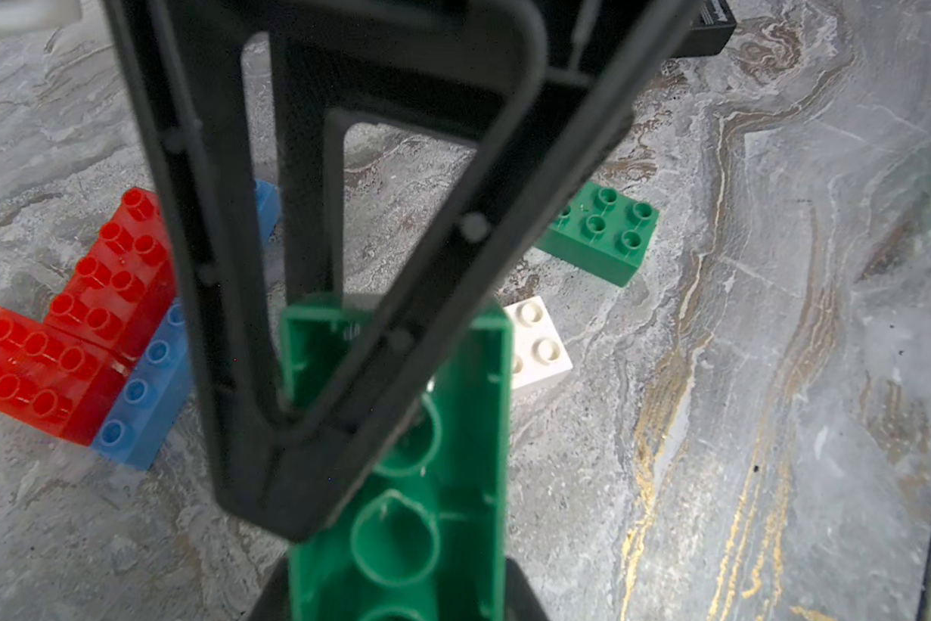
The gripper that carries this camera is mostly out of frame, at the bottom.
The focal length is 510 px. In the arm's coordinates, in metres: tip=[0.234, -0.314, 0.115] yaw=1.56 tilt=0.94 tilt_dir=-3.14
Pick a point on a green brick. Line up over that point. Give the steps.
Green brick: at (602, 230)
Spot straight below the gripper: (407, 584)
Offset right in the picture: about 0.088 m
Offset up in the picture: about 0.130 m
Picture right, in the arm's axes = (cos(yaw), sin(yaw)) = (cos(1.56), sin(1.56)) = (0.011, 1.000)
Picture up, in the arm's axes = (-sin(yaw), cos(yaw)) = (-1.000, 0.011)
Move = offset right * picture right + offset up * picture up = 0.088 * (0.011, 1.000) + 0.130 * (-1.000, 0.011) = (-0.129, 0.089) m
Target = tip + move = (0.234, -0.314) + (-0.129, 0.089) = (0.105, -0.225) m
Length of the move = sqrt((-0.129)^2 + 0.089^2) = 0.157 m
Lined up before moving (within 0.02 m)? 0.157 >= 0.02, so no
